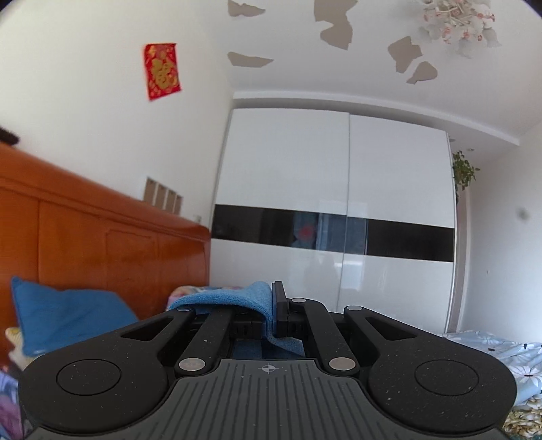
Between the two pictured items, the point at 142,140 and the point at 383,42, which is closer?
the point at 142,140

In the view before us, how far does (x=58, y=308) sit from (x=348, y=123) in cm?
228.6

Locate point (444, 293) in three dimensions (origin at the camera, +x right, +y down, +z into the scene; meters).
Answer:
(1.458, 0.506, 1.683)

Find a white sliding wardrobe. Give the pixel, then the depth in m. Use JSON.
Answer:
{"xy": [339, 203], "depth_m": 1.926}

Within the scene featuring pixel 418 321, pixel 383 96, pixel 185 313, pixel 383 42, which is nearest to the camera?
pixel 185 313

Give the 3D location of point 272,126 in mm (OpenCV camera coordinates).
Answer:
(34, -932, 2101)

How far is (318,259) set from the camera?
188.8 centimetres

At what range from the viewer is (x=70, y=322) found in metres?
0.420

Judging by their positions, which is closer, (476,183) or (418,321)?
(418,321)

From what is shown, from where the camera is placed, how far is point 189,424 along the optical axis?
3.9 cm

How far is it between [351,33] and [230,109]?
132.0 centimetres

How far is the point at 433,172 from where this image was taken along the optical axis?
183.4 cm

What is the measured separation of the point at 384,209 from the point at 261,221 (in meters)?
0.997

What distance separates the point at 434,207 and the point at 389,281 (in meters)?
0.742

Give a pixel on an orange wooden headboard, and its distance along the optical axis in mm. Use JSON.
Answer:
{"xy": [102, 250], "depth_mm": 723}

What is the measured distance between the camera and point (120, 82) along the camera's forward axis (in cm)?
83.4

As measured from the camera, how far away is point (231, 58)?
1.720 m

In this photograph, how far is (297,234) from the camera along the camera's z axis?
6.365 feet

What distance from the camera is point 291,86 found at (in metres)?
2.051
